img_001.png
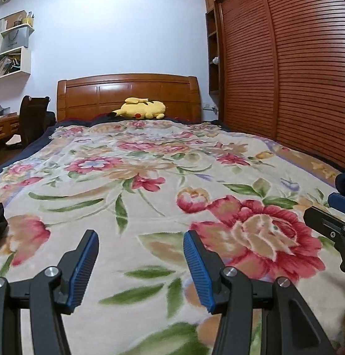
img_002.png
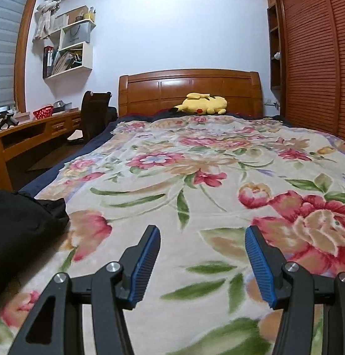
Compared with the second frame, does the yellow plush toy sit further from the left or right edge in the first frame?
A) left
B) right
B) right
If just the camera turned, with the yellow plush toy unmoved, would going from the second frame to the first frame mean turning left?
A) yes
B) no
B) no
